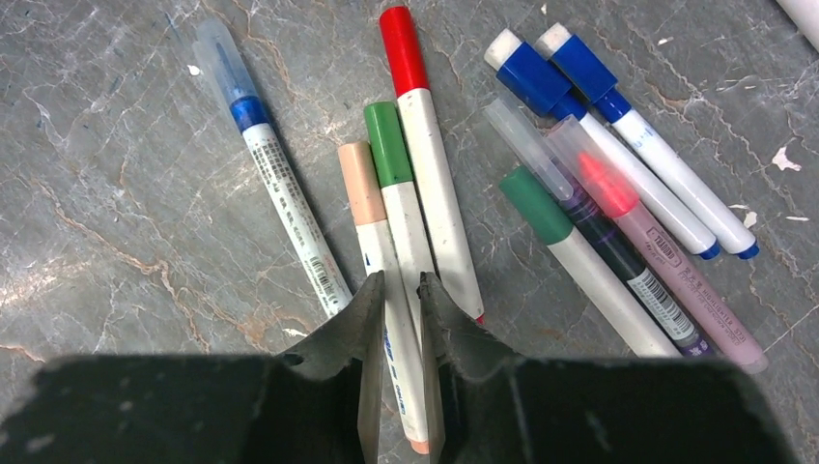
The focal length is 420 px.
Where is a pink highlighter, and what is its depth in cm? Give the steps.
Position in the image: (581, 155)
Endpoints: (556, 125), (761, 370)
Span in the image = √((761 − 556)² + (370 − 125)²) = 319 px
Physical span ≈ 11.8 cm
Depth = focal length × physical span ÷ span in the image = 420 × 11.8 ÷ 319 = 15.5 cm
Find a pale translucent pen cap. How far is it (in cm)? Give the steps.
Position in the image: (522, 135)
Endpoints: (493, 102), (571, 196)
Span in the image = √((571 − 493)² + (196 − 102)²) = 122 px
Physical span ≈ 4.3 cm
Depth = focal length × physical span ÷ span in the image = 420 × 4.3 ÷ 122 = 14.8 cm
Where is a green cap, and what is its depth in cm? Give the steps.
Position in the image: (522, 188)
Endpoints: (509, 173), (563, 239)
Span in the image = √((563 − 509)² + (239 − 173)²) = 85 px
Physical span ≈ 3.1 cm
Depth = focal length × physical span ÷ span in the image = 420 × 3.1 ÷ 85 = 15.3 cm
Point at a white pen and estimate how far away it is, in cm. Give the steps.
Position in the image: (561, 47)
Endpoints: (547, 31), (754, 254)
Span in the image = √((754 − 547)² + (254 − 31)²) = 304 px
Physical span ≈ 11.0 cm
Depth = focal length × physical span ÷ span in the image = 420 × 11.0 ÷ 304 = 15.2 cm
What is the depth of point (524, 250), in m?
0.163
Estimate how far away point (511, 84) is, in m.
0.150
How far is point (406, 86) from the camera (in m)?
0.152
